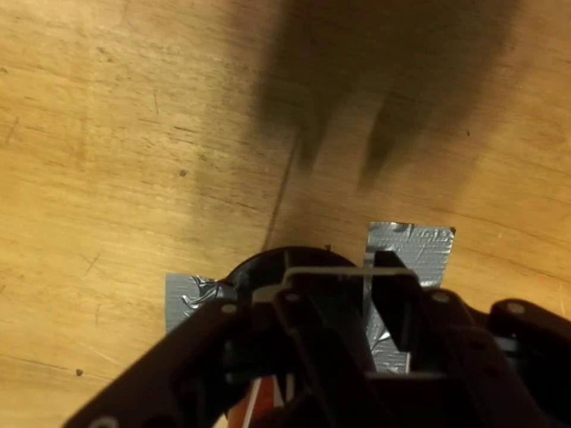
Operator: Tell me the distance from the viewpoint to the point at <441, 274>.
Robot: 26.7 centimetres.
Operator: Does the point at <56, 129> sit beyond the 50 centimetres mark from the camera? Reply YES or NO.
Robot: NO.
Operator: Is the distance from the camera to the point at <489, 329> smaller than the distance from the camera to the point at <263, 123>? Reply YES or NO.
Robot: YES.
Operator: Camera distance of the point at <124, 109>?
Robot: 21.9 centimetres.
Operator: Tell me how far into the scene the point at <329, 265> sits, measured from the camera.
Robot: 25.2 centimetres.
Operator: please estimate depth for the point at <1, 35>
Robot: 20.2 centimetres.
